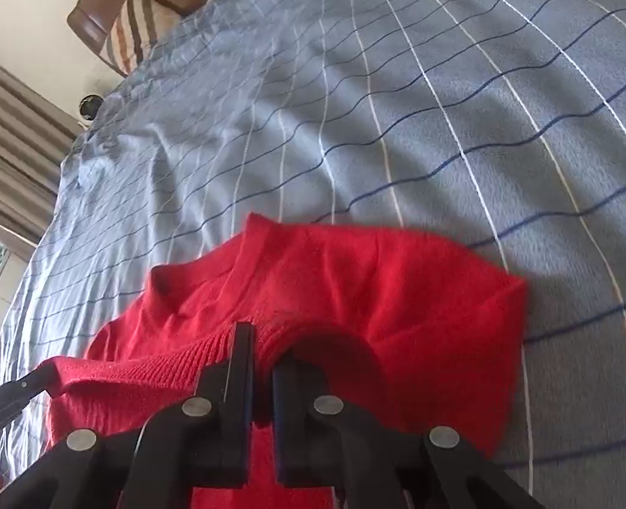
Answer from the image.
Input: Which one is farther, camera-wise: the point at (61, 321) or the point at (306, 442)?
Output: point at (61, 321)
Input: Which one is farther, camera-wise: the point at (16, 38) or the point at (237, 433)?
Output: point at (16, 38)
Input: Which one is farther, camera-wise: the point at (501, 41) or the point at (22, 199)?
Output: point at (22, 199)
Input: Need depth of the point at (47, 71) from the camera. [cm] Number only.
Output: 166.4
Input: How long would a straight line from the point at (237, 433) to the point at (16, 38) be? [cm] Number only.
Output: 257.7
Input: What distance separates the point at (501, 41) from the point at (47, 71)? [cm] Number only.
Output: 250.2
